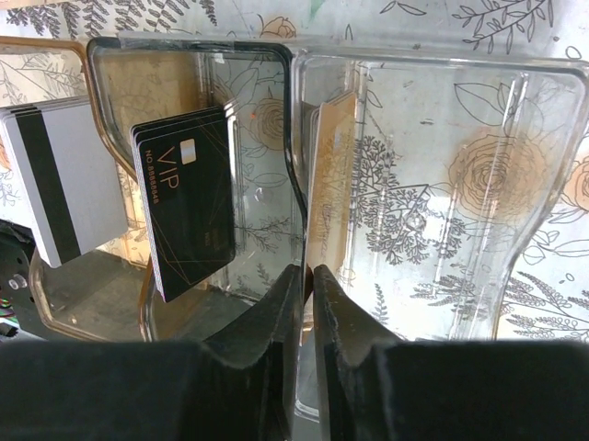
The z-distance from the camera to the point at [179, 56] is 19.0 centimetres.
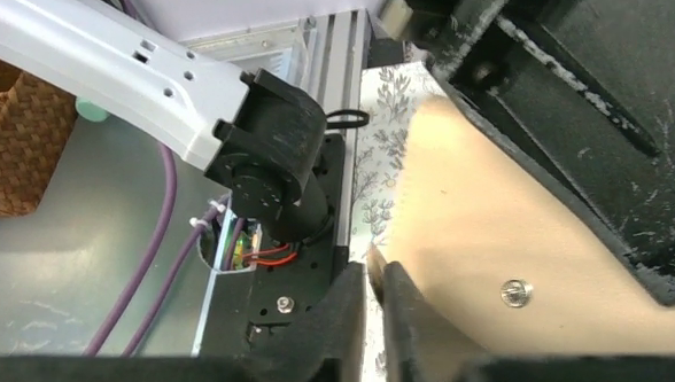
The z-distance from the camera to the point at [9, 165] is 54.8 centimetres.
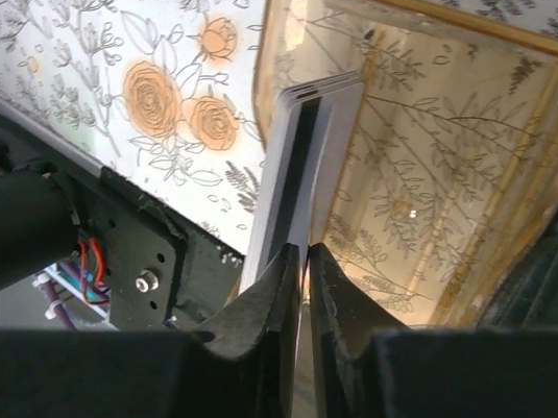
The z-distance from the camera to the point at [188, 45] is 21.0 centimetres.
